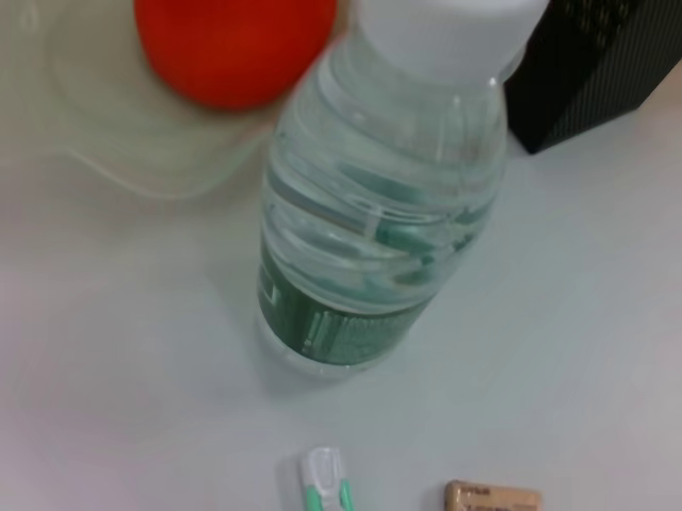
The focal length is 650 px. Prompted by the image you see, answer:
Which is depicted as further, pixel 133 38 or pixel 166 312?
pixel 133 38

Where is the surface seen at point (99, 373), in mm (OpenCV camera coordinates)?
(-87, 43, 243)

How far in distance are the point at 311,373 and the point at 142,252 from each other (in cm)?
8.5

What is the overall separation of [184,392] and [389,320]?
0.10 m

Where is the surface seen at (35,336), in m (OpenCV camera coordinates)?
(-0.112, 0.030, 0.246)

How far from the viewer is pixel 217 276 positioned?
0.870ft

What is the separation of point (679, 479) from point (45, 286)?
0.843 feet

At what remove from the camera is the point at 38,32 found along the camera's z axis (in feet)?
0.99

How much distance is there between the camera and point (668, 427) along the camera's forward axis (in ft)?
0.86

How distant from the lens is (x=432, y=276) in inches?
6.58

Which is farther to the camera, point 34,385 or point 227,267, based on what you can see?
point 227,267

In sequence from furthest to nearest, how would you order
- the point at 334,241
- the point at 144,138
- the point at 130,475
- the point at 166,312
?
1. the point at 144,138
2. the point at 166,312
3. the point at 130,475
4. the point at 334,241

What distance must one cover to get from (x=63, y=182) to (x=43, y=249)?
0.03 m

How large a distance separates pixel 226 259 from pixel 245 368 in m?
0.05

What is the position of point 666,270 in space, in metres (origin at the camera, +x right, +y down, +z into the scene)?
(0.149, 0.006, 0.293)

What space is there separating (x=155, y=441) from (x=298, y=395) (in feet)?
0.18

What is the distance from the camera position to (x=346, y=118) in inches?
5.33

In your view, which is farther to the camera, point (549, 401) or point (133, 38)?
point (133, 38)

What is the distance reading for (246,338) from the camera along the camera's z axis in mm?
256

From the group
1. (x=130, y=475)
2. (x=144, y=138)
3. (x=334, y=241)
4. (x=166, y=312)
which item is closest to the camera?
(x=334, y=241)

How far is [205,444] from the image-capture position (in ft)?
0.78

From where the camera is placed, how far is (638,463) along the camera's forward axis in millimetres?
254

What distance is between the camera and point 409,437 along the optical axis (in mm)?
247
